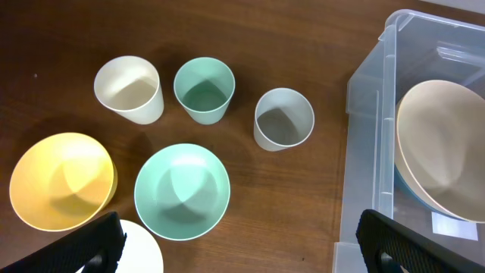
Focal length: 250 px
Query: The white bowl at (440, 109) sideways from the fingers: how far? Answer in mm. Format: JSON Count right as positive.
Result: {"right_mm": 313}
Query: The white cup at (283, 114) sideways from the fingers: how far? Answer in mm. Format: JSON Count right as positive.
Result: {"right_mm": 62}
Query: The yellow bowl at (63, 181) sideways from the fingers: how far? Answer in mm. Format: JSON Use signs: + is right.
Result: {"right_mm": -252}
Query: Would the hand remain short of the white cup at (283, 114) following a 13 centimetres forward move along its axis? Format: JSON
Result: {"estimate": true}
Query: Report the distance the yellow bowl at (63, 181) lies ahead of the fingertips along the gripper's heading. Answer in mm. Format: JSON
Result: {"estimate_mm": 208}
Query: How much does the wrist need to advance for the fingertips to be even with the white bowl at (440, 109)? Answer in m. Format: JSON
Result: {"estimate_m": 0.296}
